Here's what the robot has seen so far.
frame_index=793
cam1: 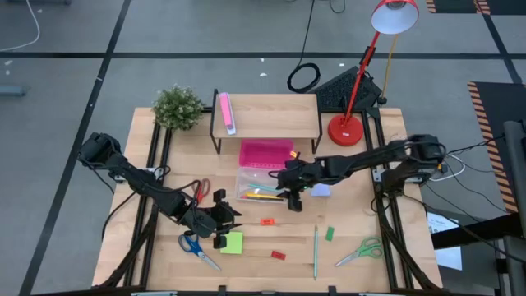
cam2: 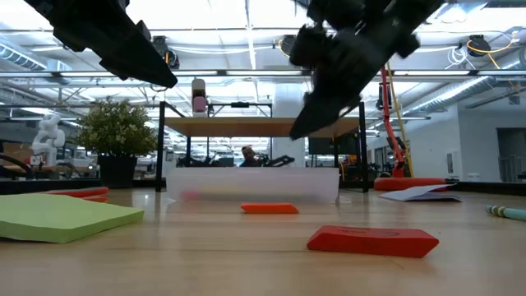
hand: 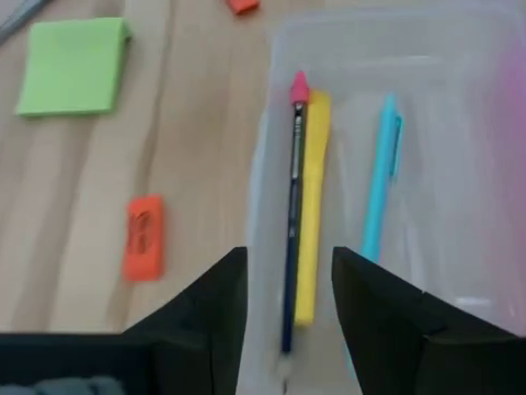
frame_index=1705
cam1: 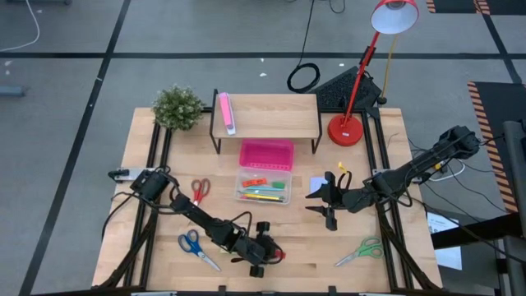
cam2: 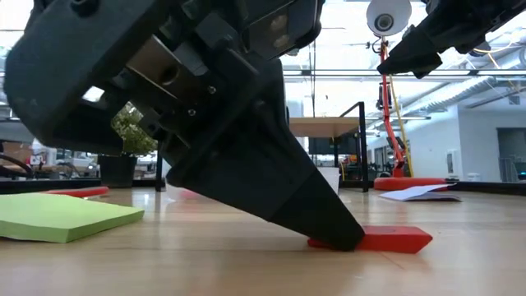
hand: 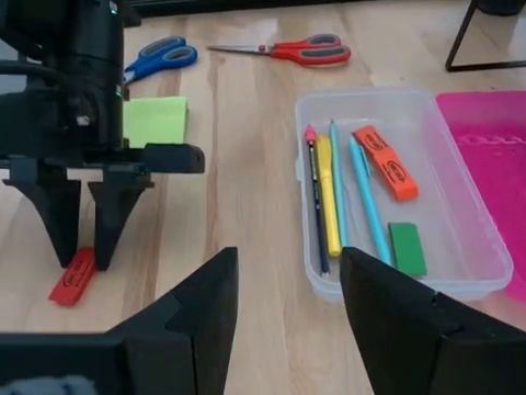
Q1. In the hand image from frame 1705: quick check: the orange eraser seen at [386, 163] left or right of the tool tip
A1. right

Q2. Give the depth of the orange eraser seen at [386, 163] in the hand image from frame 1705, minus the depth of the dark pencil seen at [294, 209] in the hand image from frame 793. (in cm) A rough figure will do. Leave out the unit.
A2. 13

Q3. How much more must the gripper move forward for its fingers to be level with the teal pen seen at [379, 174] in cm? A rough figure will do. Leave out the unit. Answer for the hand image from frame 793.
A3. 9

